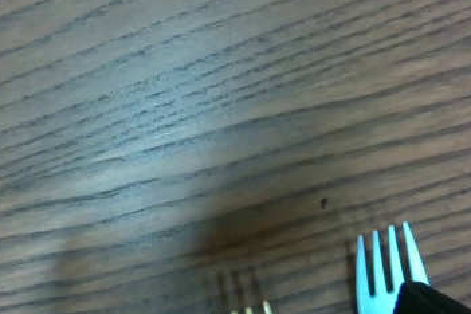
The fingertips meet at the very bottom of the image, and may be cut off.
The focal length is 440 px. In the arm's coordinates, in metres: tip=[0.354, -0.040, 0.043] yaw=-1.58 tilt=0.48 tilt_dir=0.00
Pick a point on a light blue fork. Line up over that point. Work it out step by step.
Light blue fork: at (376, 302)
Going straight down, the gripper lands at: (180, 259)
Error right in the picture: about 0.063 m
Error up in the picture: about -0.012 m
Picture right, in the arm's axes = (cos(yaw), sin(yaw)) = (cos(-1.58), sin(-1.58)) = (-0.009, -1.000)
Picture up, in the arm's axes = (-sin(yaw), cos(yaw)) = (1.000, -0.009)
Move = error right * picture right + error up * picture up = 0.063 * (-0.009, -1.000) + (-0.012) * (1.000, -0.009) = (-0.013, -0.063) m
New position = tip + move = (0.354, -0.040) + (-0.013, -0.063) = (0.341, -0.103) m
Length of the move = sqrt((-0.013)^2 + (-0.063)^2) = 0.064 m
Lined up to begin with (within 0.02 m)? 0.064 >= 0.02, so no
